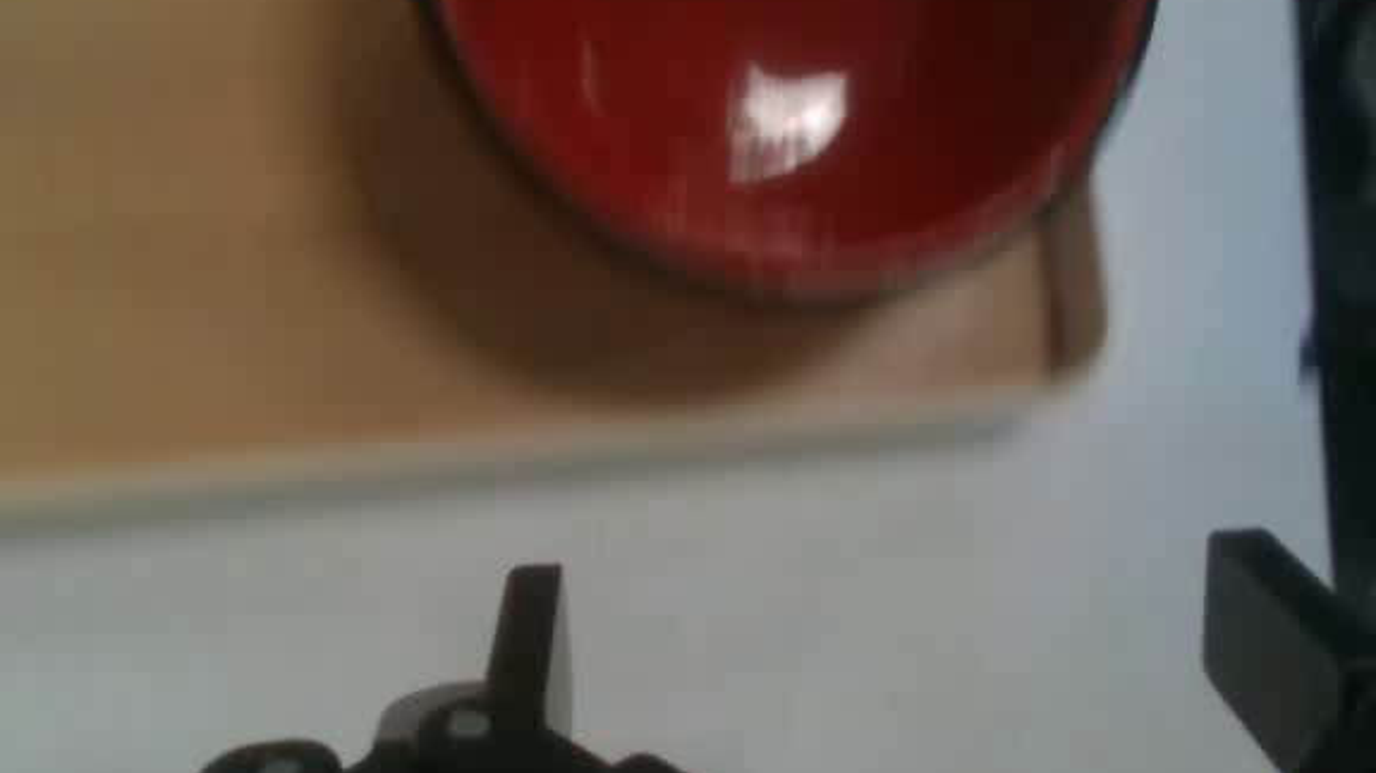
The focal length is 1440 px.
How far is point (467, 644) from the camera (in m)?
0.324
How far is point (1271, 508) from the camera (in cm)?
35.6
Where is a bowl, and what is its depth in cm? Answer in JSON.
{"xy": [805, 29], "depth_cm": 33.2}
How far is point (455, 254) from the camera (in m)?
0.339
